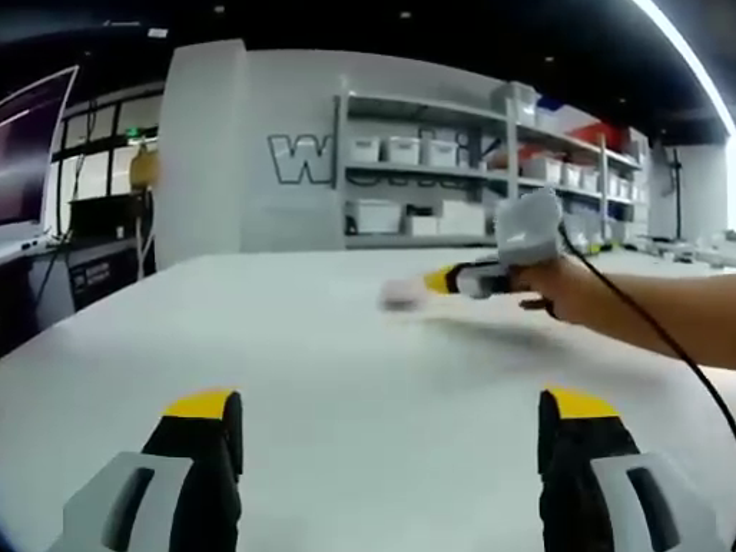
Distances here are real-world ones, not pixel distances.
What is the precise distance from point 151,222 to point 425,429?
8.982 ft

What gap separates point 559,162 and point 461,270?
11.476 feet

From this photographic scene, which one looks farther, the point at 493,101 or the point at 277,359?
the point at 493,101

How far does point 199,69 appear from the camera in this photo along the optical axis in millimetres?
2056

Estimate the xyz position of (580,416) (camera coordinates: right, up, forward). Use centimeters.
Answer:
(7.0, -4.9, 7.5)

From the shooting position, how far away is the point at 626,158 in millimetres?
3047

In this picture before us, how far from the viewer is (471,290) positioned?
0.334 metres

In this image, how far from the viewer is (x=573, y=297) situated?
0.254m

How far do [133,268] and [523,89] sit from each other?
164.56 inches

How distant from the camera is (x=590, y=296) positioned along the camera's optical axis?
237 millimetres

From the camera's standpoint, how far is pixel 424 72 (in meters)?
2.810

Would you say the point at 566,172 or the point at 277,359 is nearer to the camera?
the point at 277,359

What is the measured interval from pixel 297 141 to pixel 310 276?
7.693 ft

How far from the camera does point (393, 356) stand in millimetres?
308

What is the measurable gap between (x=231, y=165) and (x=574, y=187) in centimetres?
371.6

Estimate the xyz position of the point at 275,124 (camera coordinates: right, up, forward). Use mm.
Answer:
(-894, 1413, 2521)

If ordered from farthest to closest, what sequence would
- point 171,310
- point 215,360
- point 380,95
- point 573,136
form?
1. point 573,136
2. point 380,95
3. point 171,310
4. point 215,360

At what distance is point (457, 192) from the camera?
123.21 inches

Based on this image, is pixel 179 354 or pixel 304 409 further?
pixel 179 354

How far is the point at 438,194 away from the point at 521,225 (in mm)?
2968

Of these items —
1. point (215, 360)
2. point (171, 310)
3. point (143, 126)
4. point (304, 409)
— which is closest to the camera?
point (304, 409)

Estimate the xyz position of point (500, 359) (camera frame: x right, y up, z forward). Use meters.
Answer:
(0.136, -0.088, 0.286)

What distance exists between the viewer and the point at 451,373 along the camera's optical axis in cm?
26.6
